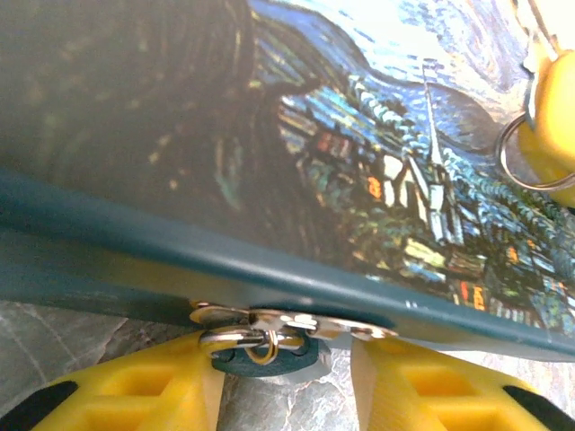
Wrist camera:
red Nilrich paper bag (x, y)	Red Nilrich paper bag not found.
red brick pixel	Can't see any red brick.
